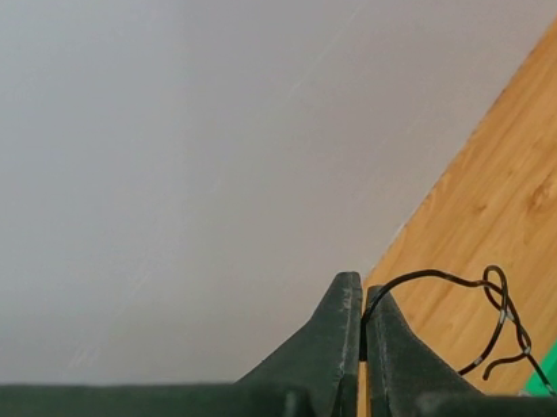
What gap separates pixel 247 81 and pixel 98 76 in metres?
0.137

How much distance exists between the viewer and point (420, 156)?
713 millimetres

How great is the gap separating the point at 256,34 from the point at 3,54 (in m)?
0.217

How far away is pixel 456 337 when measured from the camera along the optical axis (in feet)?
1.910

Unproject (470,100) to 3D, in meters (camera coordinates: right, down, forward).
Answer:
(0.247, -0.139, 0.727)

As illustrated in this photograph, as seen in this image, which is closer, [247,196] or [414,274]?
[247,196]

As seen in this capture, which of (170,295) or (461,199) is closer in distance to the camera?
(170,295)

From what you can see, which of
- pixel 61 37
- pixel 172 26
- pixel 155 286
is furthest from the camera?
pixel 155 286

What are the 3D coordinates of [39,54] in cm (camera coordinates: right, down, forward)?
(-18.9, -12.3, 50.5)

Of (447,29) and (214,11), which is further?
(447,29)

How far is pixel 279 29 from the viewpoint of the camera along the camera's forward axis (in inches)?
23.18

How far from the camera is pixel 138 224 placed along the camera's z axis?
0.578m

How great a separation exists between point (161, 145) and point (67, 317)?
181 millimetres

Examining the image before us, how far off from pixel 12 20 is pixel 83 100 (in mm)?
77

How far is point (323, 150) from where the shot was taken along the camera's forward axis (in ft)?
2.124

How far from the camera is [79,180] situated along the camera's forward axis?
1.783ft

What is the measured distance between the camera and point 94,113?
0.534m

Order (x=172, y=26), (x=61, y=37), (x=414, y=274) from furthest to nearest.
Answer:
(x=414, y=274)
(x=172, y=26)
(x=61, y=37)

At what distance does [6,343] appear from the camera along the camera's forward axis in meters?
0.552

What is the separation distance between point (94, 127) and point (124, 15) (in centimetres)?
9.9

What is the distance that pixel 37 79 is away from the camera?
508 millimetres

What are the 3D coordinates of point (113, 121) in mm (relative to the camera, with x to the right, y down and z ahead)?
(-142, -76, 543)

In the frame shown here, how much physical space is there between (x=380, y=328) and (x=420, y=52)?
618 millimetres
